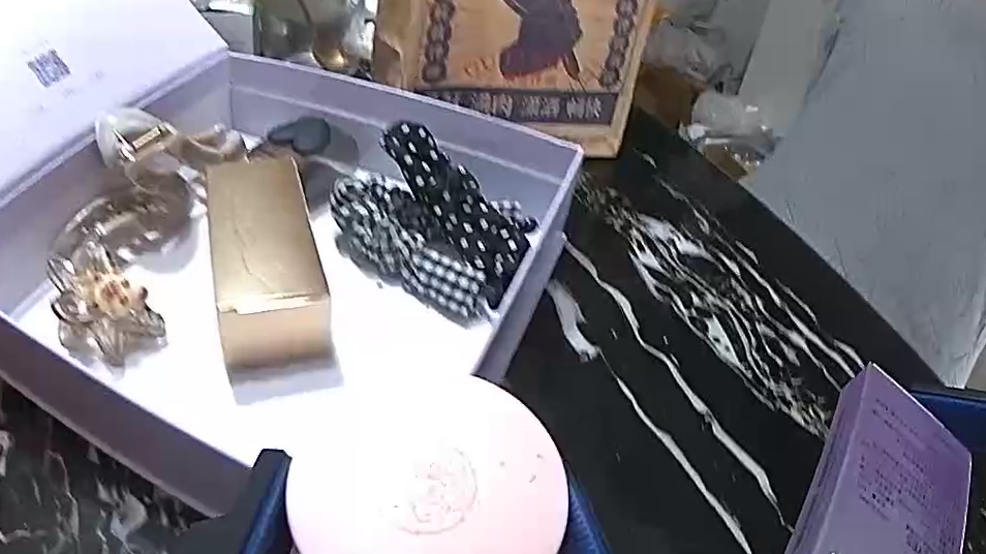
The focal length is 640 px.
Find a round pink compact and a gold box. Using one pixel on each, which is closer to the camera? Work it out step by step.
Round pink compact: at (424, 514), depth ≈ 10.2 cm
Gold box: at (264, 252), depth ≈ 25.2 cm
Compare the depths: 10.2 < 25.2
Answer: round pink compact
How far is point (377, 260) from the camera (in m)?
0.302
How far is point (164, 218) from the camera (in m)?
0.303
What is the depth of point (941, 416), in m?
0.143
